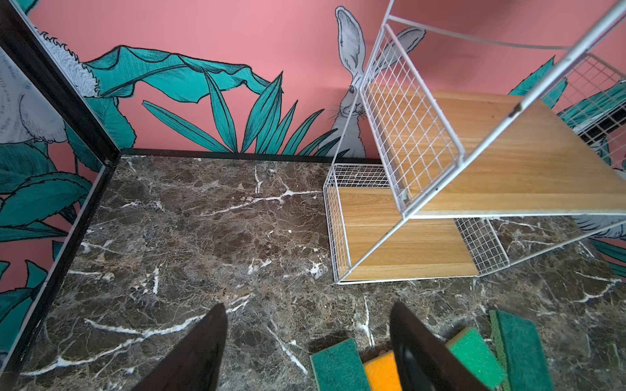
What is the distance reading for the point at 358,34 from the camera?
37.3 centimetres

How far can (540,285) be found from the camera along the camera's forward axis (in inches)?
18.13

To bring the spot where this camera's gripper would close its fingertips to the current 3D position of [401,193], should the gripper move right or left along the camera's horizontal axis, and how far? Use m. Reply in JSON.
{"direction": "right", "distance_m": 0.094}

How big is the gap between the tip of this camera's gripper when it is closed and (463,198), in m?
0.20

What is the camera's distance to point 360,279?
0.40 meters

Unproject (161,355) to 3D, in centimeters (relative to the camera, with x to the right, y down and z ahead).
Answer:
(-20.5, 22.1, 31.1)

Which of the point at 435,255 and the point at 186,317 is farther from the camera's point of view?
the point at 435,255

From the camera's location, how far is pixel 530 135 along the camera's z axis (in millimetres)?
289

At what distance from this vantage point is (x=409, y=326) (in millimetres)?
78

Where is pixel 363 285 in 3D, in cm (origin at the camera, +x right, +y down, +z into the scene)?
(10.6, 16.8, 40.6)

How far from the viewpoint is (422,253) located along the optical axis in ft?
1.46

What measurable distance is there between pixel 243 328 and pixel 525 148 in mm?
452

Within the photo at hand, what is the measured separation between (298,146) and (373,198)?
218 millimetres

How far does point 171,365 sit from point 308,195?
0.43 meters

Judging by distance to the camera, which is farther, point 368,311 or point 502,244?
point 502,244

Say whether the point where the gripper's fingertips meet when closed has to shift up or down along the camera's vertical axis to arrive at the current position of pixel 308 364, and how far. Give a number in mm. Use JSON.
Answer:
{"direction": "down", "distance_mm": 197}

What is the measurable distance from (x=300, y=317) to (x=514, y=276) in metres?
0.46

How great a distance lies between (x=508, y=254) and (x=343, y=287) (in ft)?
1.31

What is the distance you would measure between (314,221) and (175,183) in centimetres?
29.8

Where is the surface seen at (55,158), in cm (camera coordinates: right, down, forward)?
(-44.6, -5.0, 39.0)

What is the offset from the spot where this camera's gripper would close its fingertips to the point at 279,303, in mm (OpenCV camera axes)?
(-45, 129, 275)

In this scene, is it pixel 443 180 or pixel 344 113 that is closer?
pixel 443 180

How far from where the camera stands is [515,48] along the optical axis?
420 mm

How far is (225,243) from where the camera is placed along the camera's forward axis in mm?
408

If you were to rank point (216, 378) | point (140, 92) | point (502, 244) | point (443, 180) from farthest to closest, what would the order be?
point (502, 244) → point (140, 92) → point (443, 180) → point (216, 378)

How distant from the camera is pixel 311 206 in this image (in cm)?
48.0

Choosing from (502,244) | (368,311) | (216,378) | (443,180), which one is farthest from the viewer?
(502,244)
